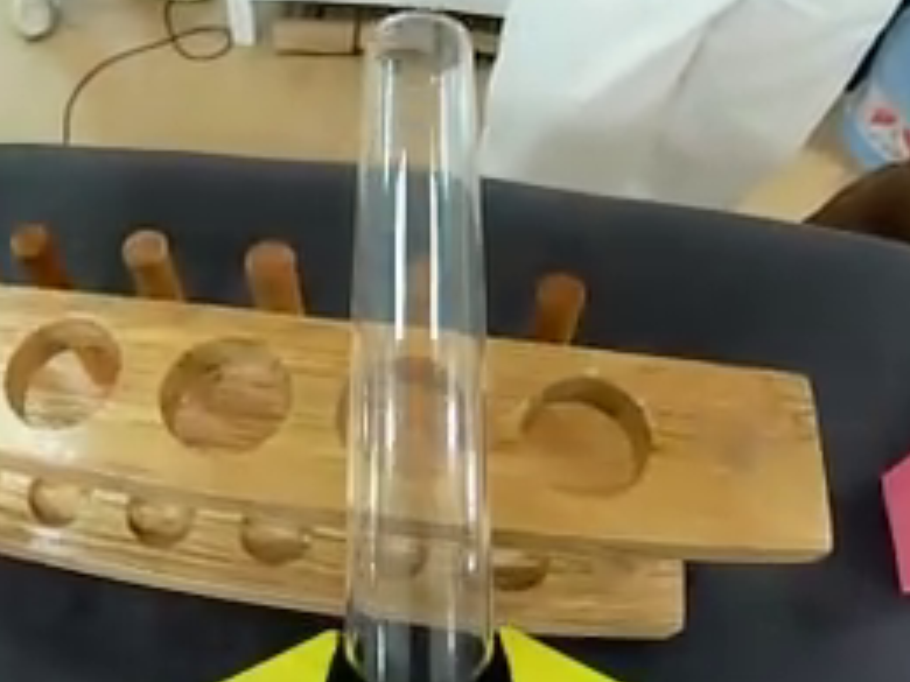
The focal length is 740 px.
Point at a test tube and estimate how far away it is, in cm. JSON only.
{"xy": [421, 543], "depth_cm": 9.8}
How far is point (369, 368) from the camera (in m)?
0.109
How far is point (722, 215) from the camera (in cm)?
26.4
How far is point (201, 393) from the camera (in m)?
0.121
